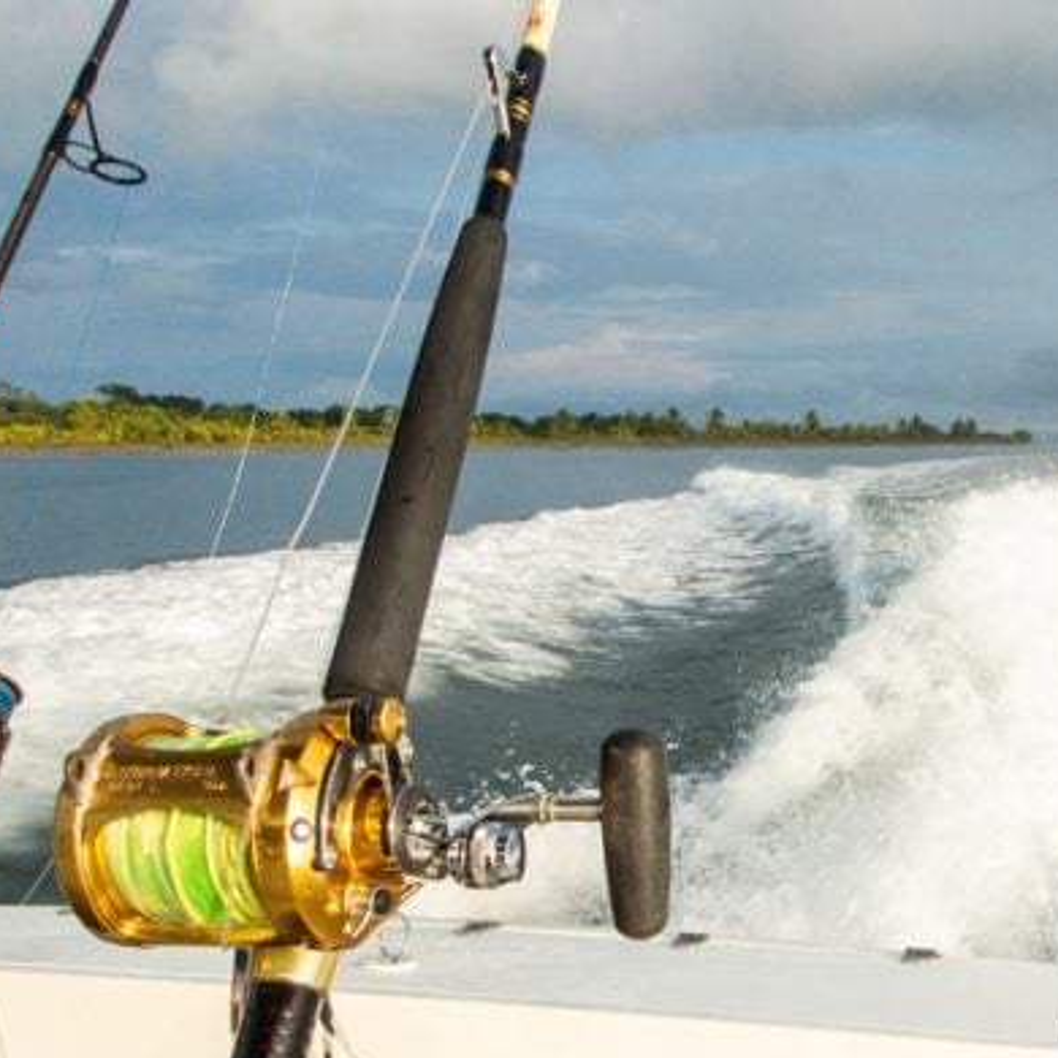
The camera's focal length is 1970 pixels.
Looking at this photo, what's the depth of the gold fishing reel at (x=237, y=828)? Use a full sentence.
Along the camera's viewing axis, the gold fishing reel at (x=237, y=828) is 693 mm out.
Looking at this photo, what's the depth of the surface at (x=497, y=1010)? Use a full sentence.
Along the camera's viewing axis, the surface at (x=497, y=1010) is 1014 mm out.
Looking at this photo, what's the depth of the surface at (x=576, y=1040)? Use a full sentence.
Along the camera's viewing axis, the surface at (x=576, y=1040) is 1006 mm out.
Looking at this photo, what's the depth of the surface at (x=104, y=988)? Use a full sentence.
Along the camera's viewing axis, the surface at (x=104, y=988) is 1065 mm out.
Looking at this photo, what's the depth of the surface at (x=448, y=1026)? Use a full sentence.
Along the camera's viewing axis, the surface at (x=448, y=1026) is 1019 mm out.
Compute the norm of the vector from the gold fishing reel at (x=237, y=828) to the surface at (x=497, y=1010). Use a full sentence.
Measured point to point, the gold fishing reel at (x=237, y=828) and the surface at (x=497, y=1010) are 344 mm apart.
